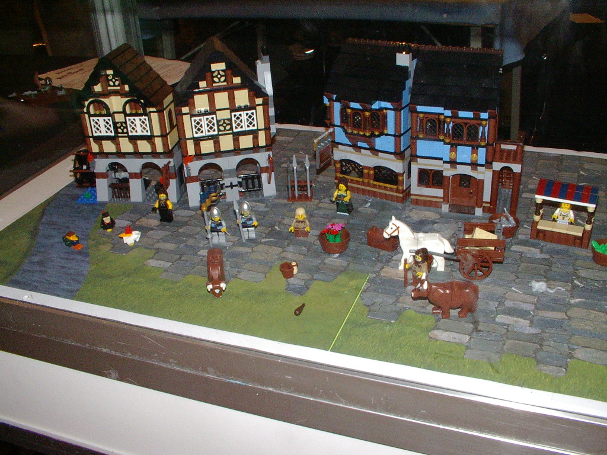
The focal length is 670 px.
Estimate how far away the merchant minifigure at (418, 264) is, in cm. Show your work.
Edge pixels: (417, 249), (417, 285)
Physical span ≈ 3.6 cm
Apparent span = 285 - 249 = 36 px
Distance = focal length * physical span / apparent span = 670 * 3.6 / 36 = 67.0 cm
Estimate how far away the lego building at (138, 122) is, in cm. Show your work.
Edge pixels: (120, 45), (142, 201)
Physical span ≈ 20.4 cm
Apparent span = sqrt((142 - 120)^2 + (201 - 45)^2) = 158 px
Distance = focal length * physical span / apparent span = 670 * 20.4 / 158 = 86.5 cm
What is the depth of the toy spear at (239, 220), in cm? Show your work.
Edge pixels: (233, 199), (244, 241)
Physical span ≈ 4.9 cm
Apparent span = sqrt((244 - 233)^2 + (241 - 199)^2) = 43 px
Distance = focal length * physical span / apparent span = 670 * 4.9 / 43 = 76.3 cm
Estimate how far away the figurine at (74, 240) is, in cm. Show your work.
Edge pixels: (67, 231), (78, 250)
Physical span ≈ 2.6 cm
Apparent span = sqrt((78 - 67)^2 + (250 - 231)^2) = 22 px
Distance = focal length * physical span / apparent span = 670 * 2.6 / 22 = 79.2 cm
